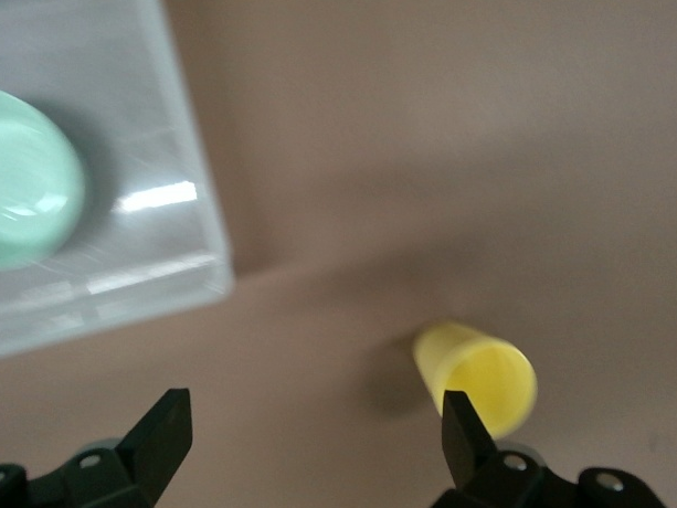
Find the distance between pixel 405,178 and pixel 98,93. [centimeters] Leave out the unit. 24.9
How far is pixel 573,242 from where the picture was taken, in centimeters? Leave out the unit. 39.7
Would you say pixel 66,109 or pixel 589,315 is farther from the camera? pixel 589,315
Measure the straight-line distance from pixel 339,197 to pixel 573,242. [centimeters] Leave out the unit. 22.6
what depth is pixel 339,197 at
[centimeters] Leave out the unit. 36.0
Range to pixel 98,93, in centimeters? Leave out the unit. 32.3
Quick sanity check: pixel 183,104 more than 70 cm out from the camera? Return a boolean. False
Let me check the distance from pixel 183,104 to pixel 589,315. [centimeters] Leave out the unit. 41.2
